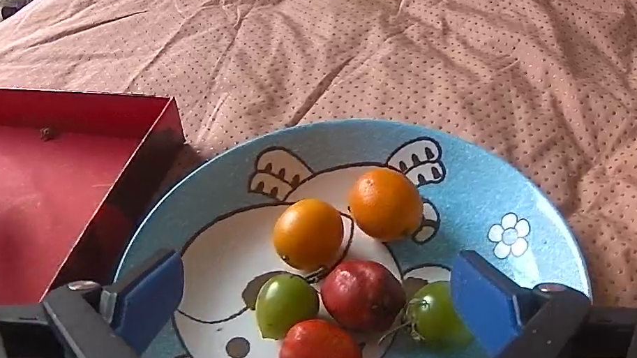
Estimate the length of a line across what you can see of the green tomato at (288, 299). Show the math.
Real span ~ 2.7 cm
Edge pixels: (256, 321), (310, 285)
Span in pixels = sqrt((310 - 256)**2 + (321 - 285)**2) = 65 px
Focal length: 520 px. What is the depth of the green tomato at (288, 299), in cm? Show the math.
Distance from the camera = focal length * real span / span in pixels = 520 * 2.7 / 65 = 21.6 cm
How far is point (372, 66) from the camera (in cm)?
35.3
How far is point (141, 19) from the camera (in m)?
0.446
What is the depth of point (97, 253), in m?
0.227
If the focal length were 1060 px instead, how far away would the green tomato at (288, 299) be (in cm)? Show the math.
Distance from the camera = focal length * real span / span in pixels = 1060 * 2.7 / 65 = 44.0 cm
